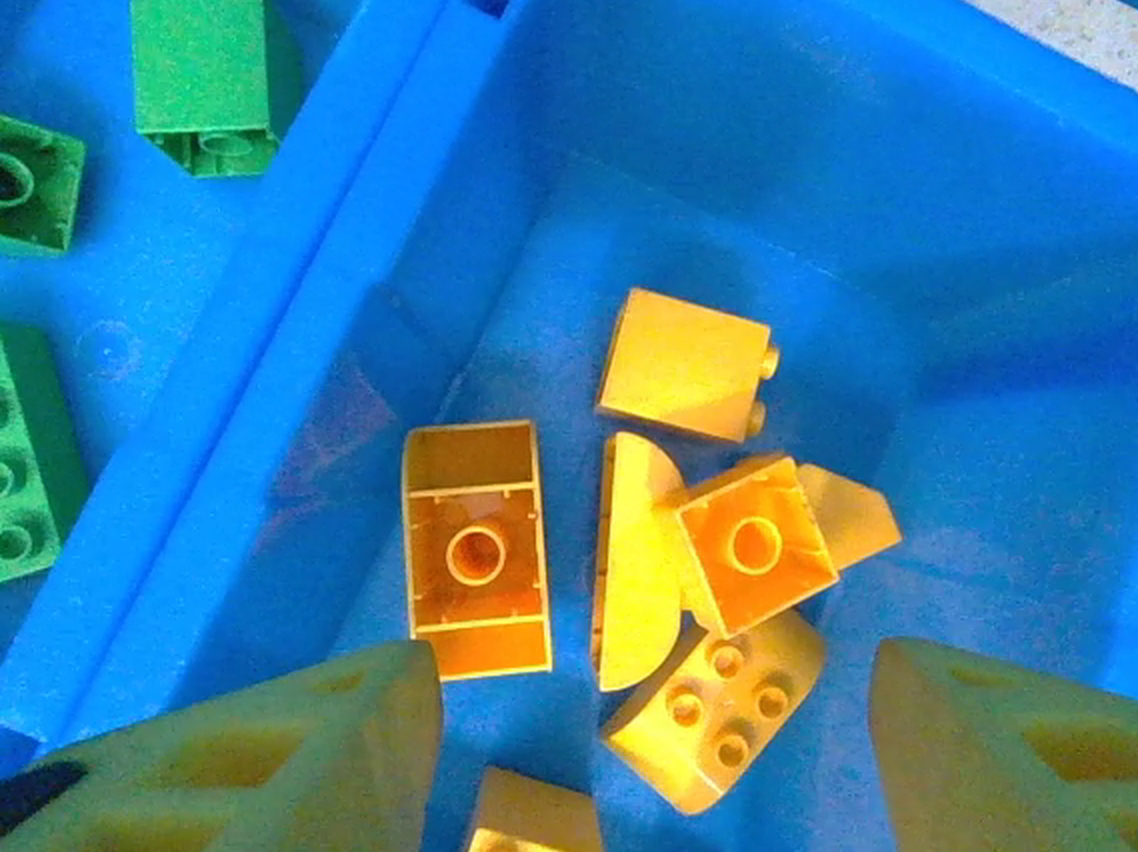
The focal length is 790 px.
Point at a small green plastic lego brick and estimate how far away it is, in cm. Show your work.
Position in the image: (215, 51)
Endpoints: (135, 79), (301, 72)
Span in pixels = sqrt((301 - 135)^2 + (79 - 72)^2) = 166 px
Physical span: about 4.1 cm
Depth = focal length * physical span / span in pixels = 790 * 4.1 / 166 = 19.5 cm
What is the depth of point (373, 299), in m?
0.122
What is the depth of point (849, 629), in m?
0.209
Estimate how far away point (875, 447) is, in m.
0.236
